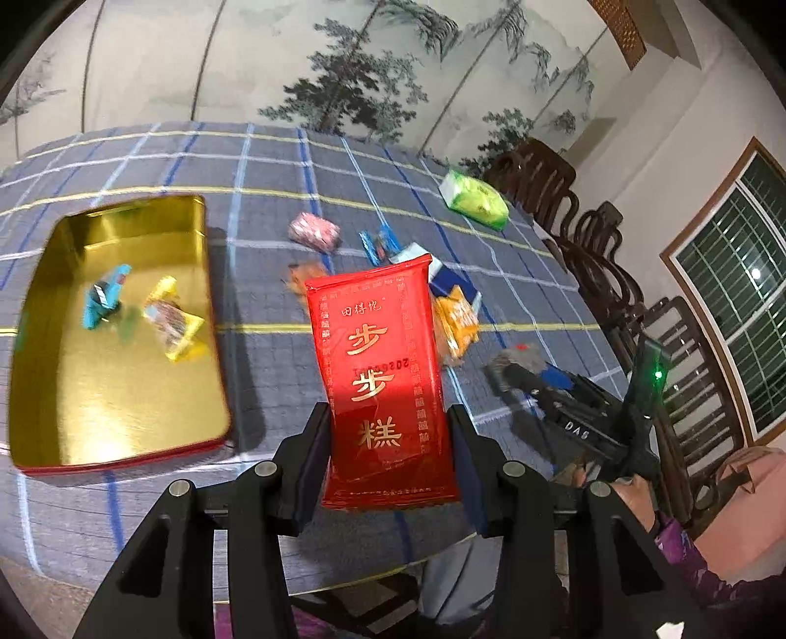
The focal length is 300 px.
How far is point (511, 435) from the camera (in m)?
0.29
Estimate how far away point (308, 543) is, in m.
0.16
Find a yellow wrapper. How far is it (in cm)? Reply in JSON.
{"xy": [176, 325], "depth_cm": 18.7}
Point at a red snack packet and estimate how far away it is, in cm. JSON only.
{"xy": [391, 458], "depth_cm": 10.1}
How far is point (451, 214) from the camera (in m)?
0.54
